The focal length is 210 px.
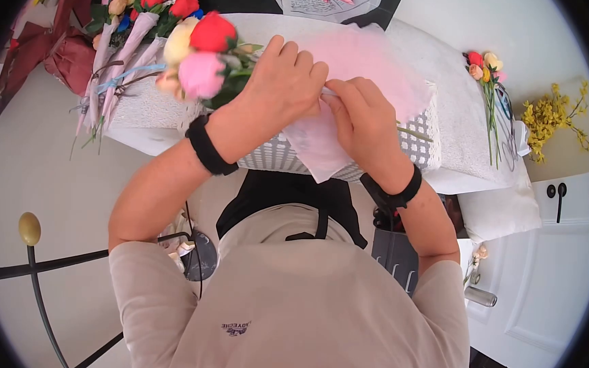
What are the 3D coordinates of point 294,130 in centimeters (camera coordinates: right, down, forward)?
(0.0, -7.9, 30.3)

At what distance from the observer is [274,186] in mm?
589

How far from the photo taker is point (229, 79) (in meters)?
0.226

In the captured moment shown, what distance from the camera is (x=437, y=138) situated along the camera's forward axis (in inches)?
13.01

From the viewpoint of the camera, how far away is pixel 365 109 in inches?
8.40

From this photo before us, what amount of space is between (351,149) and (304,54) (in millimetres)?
133

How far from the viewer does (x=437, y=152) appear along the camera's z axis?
32.7 cm

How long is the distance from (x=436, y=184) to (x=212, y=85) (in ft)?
2.055

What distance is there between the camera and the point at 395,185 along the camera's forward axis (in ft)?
0.859

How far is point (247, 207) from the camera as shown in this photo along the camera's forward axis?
56.8 centimetres

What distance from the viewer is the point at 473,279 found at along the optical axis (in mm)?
655

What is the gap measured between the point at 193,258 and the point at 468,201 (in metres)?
1.601

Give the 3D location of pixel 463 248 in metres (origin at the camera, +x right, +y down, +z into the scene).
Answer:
(0.788, 0.299, 0.694)

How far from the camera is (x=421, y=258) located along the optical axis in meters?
0.336

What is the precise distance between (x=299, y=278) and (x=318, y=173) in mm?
170

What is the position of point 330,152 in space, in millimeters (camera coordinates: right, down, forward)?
(53, -47, 302)
